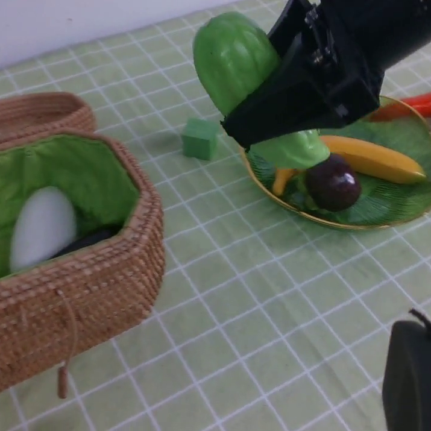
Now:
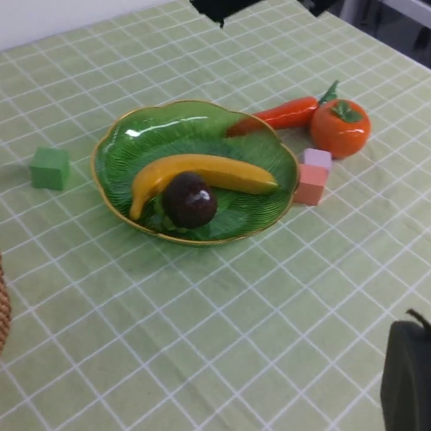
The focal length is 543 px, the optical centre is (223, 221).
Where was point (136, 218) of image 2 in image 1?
[279, 194]
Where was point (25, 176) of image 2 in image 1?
[176, 144]
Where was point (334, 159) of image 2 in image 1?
out of view
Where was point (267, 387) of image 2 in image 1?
hidden
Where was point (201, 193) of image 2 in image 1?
[346, 176]
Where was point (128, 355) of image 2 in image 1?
[268, 325]
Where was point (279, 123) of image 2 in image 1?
[428, 111]
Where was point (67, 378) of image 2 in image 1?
[211, 335]
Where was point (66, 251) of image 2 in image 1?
[212, 218]
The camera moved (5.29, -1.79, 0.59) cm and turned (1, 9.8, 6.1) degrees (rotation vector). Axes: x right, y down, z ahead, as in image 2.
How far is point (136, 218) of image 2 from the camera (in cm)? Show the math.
Same point in image 1: (279, 194)
Lens distortion: small
Corrected for the turn = (279, 194) rotated by (-1, -9.8, -6.1) degrees = (183, 203)
Shift in x = 183 - 136 = 47 px
Pixels from centre = 183 - 223 = -40 px
Depth = (focal length * move right - pixels from centre * move ahead) / shift = (543 * 5.29 - (-40) * 0.59) / 47 = (2872.47 - (-23.6)) / 47 = 2896.07 / 47 = 61.6 cm
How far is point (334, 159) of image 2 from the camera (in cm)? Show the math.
Same point in image 1: out of view, so can't triangulate
Estimated depth ≈ 77.0 cm
